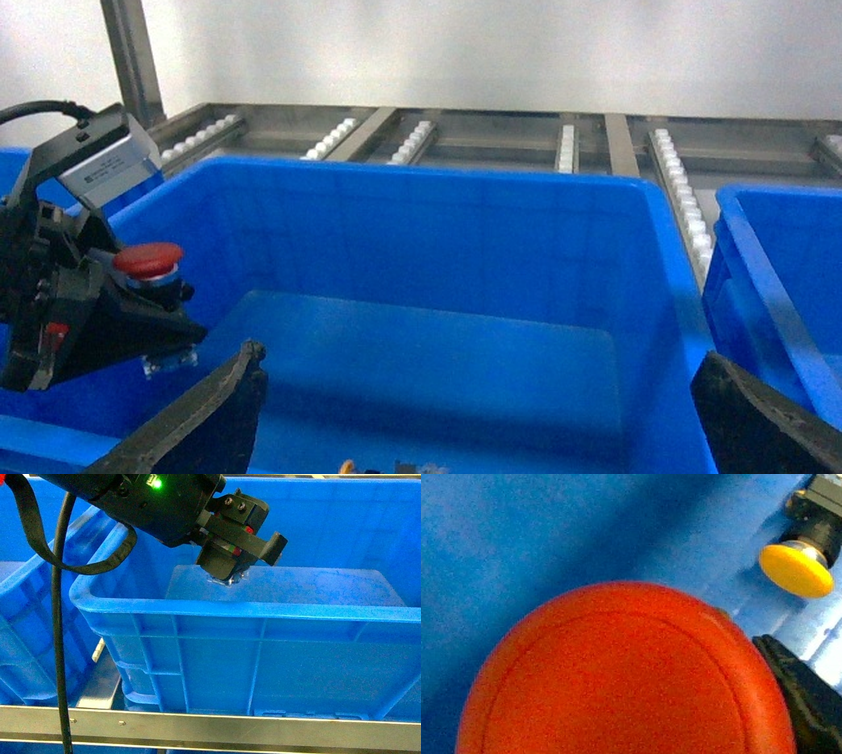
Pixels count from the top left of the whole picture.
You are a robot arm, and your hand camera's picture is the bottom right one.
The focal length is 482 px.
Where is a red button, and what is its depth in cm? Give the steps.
Position in the image: (629, 707)
Endpoints: (466, 701), (784, 701)
Span in the image = 784 - 466 = 318 px
True span ≈ 4.5 cm
Depth = focal length * true span / span in the image = 482 * 4.5 / 318 = 6.8 cm
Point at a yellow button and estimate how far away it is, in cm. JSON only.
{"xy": [825, 528], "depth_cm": 24.4}
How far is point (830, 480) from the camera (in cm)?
25.1
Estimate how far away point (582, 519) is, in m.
0.28
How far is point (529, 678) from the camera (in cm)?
6.7
